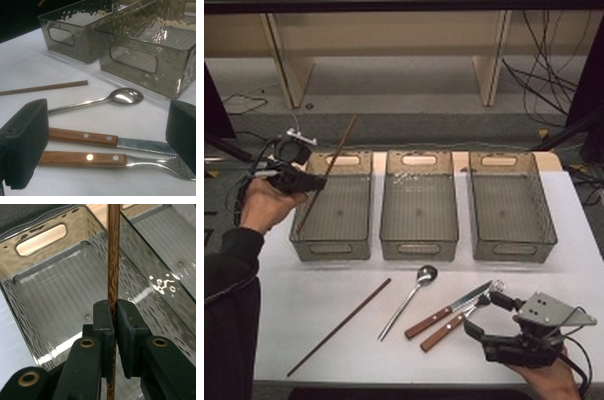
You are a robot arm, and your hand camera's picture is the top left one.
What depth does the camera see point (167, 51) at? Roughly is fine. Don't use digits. twenty-two centimetres
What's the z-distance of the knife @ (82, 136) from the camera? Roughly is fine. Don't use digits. twenty-one centimetres
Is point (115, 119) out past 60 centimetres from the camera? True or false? false
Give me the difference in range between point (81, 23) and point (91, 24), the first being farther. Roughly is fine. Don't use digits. seventeen centimetres
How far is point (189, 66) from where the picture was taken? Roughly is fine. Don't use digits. twenty-three centimetres
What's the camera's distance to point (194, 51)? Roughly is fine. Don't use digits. twenty-two centimetres
